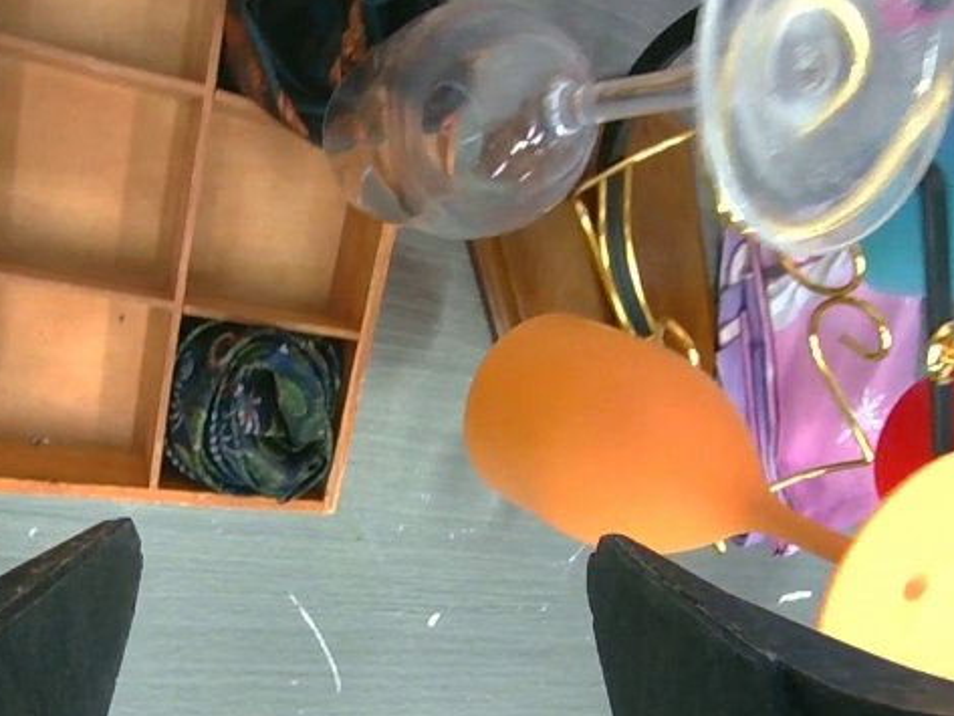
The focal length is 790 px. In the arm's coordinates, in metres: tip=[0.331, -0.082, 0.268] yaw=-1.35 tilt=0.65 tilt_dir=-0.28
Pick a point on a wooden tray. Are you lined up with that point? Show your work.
Wooden tray: at (43, 152)
Spot straight below the gripper: (194, 334)
Gap right in the image ≈ -0.055 m
Gap up in the image ≈ 0.076 m
Image right, in the arm's axes = (cos(yaw), sin(yaw)) = (cos(-1.35), sin(-1.35)) = (0.219, -0.976)
Image up, in the arm's axes = (-sin(yaw), cos(yaw)) = (0.976, 0.219)
Move = gap right · image right + gap up · image up = -0.055 · (0.219, -0.976) + 0.076 · (0.976, 0.219) = (0.062, 0.070) m
New position = tip + move = (0.331, -0.082) + (0.062, 0.070) = (0.393, -0.012) m
Length of the move = √(0.062² + 0.070²) = 0.094 m
Lined up (within 0.02 m)? 0.094 ≥ 0.02, so no
